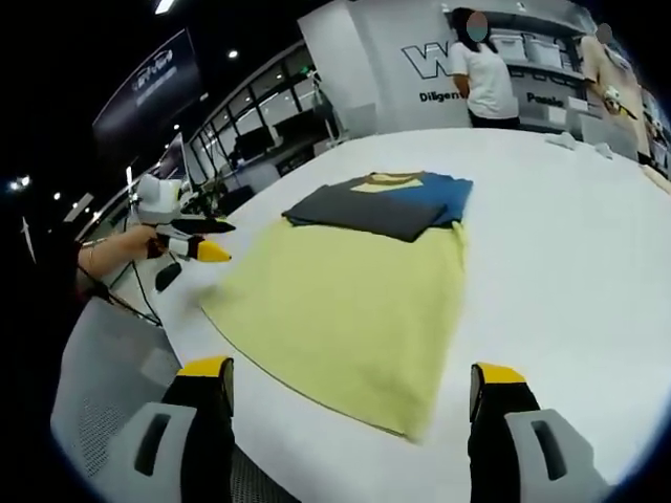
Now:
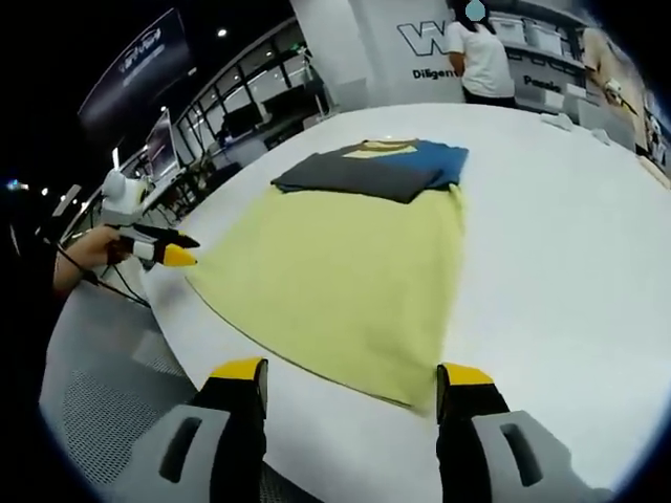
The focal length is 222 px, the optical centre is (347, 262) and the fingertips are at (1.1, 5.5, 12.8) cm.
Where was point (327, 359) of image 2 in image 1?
[330, 391]
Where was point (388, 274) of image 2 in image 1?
[391, 313]
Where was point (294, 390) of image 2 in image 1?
[298, 417]
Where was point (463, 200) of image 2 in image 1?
[466, 238]
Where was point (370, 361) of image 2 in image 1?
[370, 393]
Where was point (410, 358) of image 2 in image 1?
[407, 392]
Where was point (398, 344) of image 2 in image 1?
[397, 379]
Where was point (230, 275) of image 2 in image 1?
[242, 305]
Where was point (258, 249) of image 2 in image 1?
[269, 283]
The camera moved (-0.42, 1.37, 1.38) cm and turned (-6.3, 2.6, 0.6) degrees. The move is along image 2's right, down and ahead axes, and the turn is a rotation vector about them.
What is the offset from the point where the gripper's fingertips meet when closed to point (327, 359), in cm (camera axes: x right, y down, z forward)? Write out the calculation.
Match in image 1: (330, 391)
Lens distortion: too large to triangulate
Depth ≈ 14.3 cm
Right of the camera ≈ -1.4 cm
Down from the camera ≈ 6.8 cm
Offset = (right, down, depth) - fingertips = (-1.4, 6.8, 14.3) - (1.1, 5.5, 12.8) = (-2.5, 1.3, 1.5) cm
Between the fingers? no
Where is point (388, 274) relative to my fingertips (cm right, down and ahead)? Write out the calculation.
Match in image 1: (391, 313)
Lens distortion: too large to triangulate
Depth ≈ 18.2 cm
Right of the camera = (x - centre x) * depth / focal length = (388 - 347) * 18.2 / 222 = 3.4 cm
Down from the camera = (y - centre y) * depth / focal length = (274 - 262) * 18.2 / 222 = 1.0 cm
Offset = (right, down, depth) - fingertips = (3.4, 1.0, 18.2) - (1.1, 5.5, 12.8) = (2.3, -4.5, 5.4) cm
Between the fingers? no
